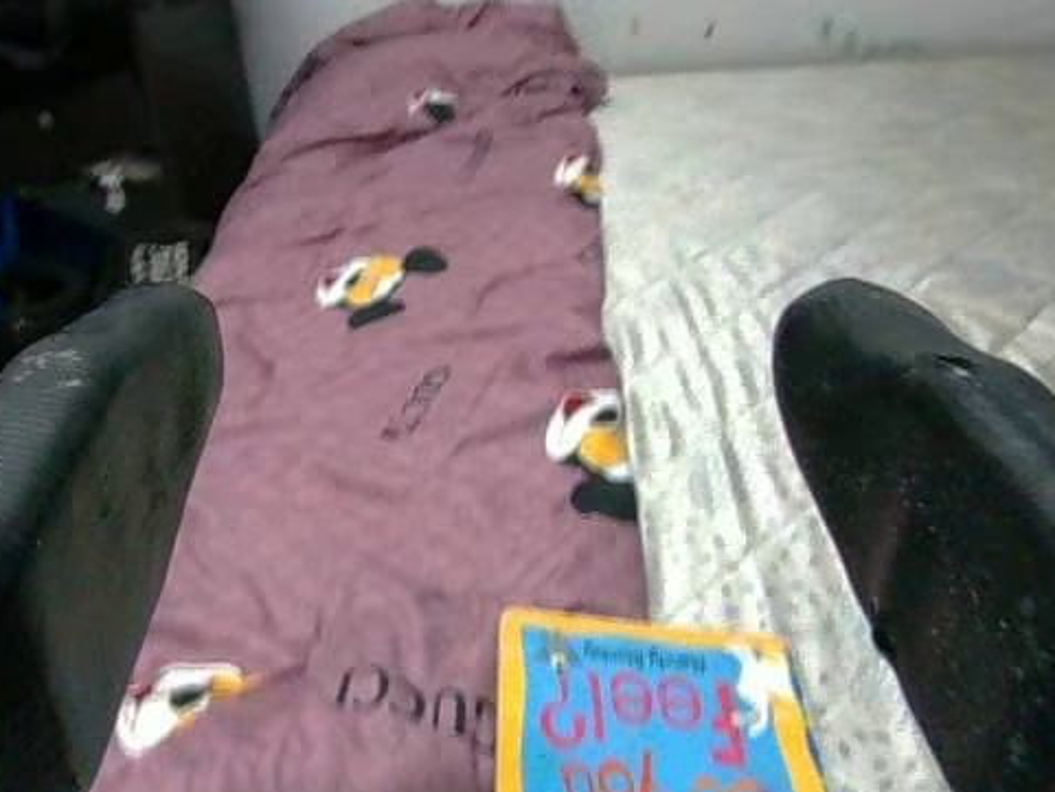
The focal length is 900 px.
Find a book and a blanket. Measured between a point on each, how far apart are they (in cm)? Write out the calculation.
Book: at (652, 716), depth ≈ 43.8 cm
Blanket: at (398, 325), depth ≈ 80.1 cm
Gap in the image plane ≈ 22.5 cm
Depth gap = 80.1 - 43.8 = 36.3 cm
Distance = √(gap in the image plane² + depth gap²) = √(22.5² + 36.3²) = 42.7 cm
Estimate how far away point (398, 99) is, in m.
1.217
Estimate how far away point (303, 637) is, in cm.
50.8
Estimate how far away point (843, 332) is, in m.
0.088
